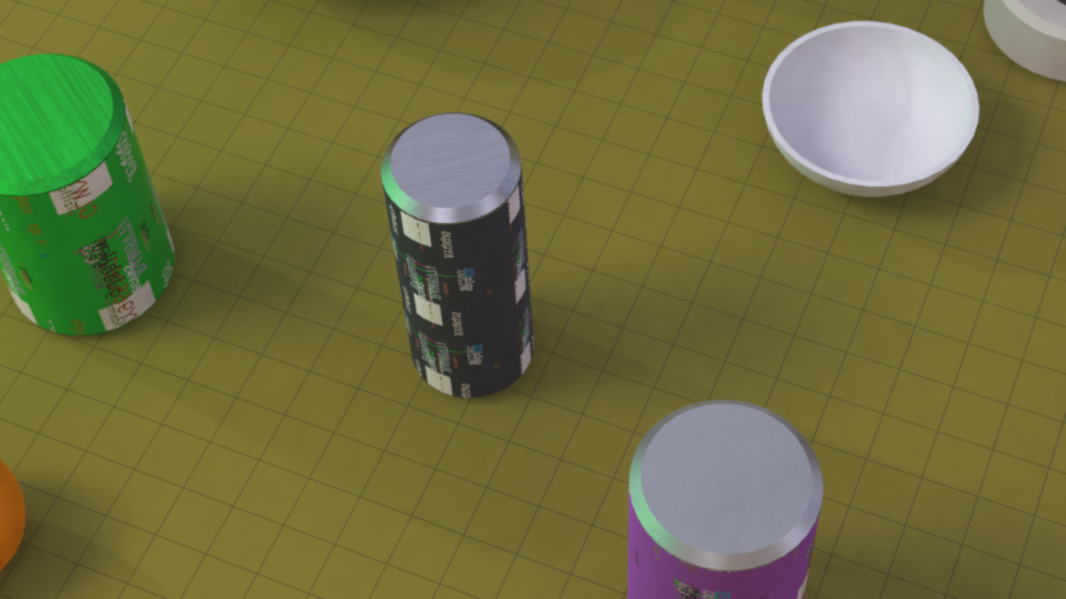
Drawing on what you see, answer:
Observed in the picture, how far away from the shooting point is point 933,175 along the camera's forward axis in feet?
2.686

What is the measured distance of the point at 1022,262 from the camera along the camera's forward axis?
82.6 centimetres

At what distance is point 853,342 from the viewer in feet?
2.646

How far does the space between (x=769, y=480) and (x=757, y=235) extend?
0.227 meters

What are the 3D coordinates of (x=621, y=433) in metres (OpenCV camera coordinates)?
(0.037, 0.056, 0.785)

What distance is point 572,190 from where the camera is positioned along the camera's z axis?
0.858m

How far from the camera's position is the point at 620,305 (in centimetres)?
82.1

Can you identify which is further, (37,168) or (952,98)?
(952,98)

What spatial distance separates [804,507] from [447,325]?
0.602 feet

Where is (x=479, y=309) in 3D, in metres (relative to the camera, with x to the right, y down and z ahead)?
(-0.021, 0.004, 0.738)

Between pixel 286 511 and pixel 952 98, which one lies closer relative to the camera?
pixel 286 511

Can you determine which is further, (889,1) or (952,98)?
(889,1)

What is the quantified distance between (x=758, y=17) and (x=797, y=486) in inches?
13.65

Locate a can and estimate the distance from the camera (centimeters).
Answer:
[76,200], 74.5 centimeters

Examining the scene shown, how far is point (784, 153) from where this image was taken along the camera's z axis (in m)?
0.831

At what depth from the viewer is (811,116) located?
34.29 inches

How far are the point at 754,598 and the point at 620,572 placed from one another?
4.59 inches

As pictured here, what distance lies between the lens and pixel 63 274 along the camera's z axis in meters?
0.779
